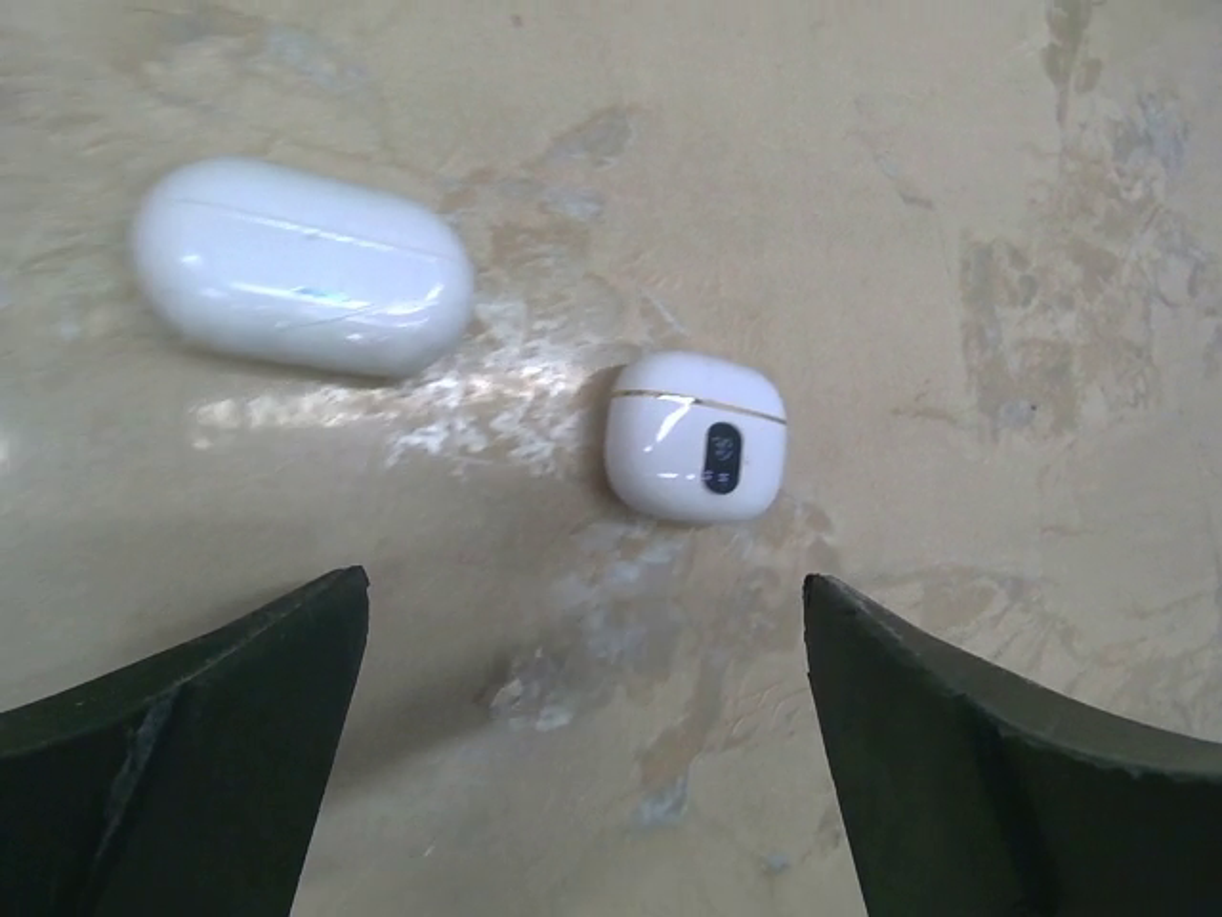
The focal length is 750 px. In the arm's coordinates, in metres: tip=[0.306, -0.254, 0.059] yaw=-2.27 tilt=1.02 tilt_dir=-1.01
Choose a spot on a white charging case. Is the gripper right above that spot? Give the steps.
White charging case: pixel (694, 453)
Spot straight below the gripper: (504, 577)
Gap right in the picture ≈ 0.042 m
Gap up in the picture ≈ 0.033 m
Picture right, in the arm's axes = (cos(yaw), sin(yaw)) = (cos(-2.27), sin(-2.27)) = (-0.644, -0.765)
Picture up, in the arm's axes = (-sin(yaw), cos(yaw)) = (0.765, -0.644)
Move = gap right × picture right + gap up × picture up = 0.042 × (-0.644, -0.765) + 0.033 × (0.765, -0.644) = (-0.002, -0.053) m
Target = tip + move = (0.306, -0.254) + (-0.002, -0.053) = (0.304, -0.307) m
Length of the move = √((-0.002)² + (-0.053)²) = 0.053 m
Lined up (within 0.02 m)? 0.053 ≥ 0.02, so no
